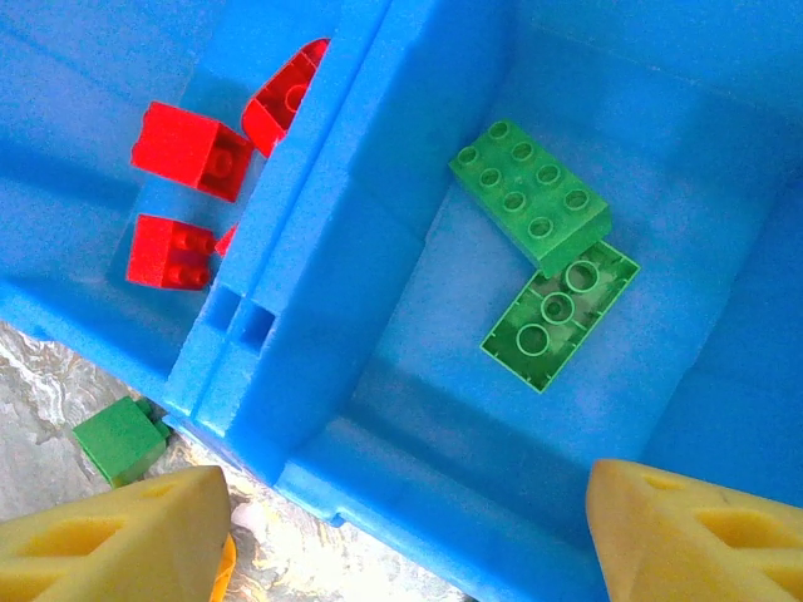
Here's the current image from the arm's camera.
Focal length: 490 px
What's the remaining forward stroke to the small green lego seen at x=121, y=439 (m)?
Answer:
0.117 m or so.
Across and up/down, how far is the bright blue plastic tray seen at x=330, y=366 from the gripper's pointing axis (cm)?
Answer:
Aligning the claw with the bright blue plastic tray seen at x=330, y=366 in the gripper's frame takes 2.8 cm left and 2.9 cm down.
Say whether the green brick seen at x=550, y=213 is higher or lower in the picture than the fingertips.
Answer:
In the picture, the green brick seen at x=550, y=213 appears higher than the fingertips.
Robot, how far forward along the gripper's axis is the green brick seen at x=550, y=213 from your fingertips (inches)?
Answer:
About 4.3 in.
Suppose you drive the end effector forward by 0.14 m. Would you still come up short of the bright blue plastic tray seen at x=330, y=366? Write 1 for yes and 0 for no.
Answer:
0
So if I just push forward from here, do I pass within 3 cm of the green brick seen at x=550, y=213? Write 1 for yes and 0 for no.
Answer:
0
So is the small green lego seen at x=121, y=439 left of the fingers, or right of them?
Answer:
For the small green lego seen at x=121, y=439, it's left.
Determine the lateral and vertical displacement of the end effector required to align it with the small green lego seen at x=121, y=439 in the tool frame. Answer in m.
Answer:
The sideways and vertical offset from the gripper's axis to the small green lego seen at x=121, y=439 is 0.139 m left and 0.090 m down.
